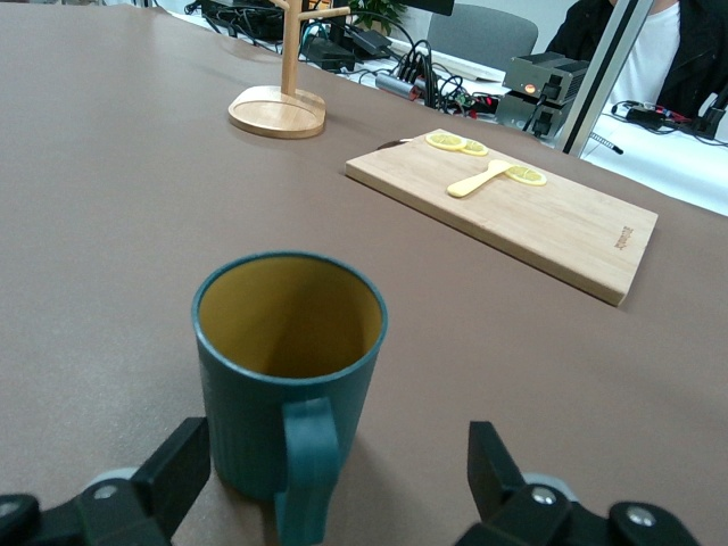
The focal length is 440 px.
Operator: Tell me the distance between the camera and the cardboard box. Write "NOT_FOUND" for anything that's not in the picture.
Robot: NOT_FOUND
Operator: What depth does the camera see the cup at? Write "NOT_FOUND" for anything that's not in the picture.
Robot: about 26.1 centimeters
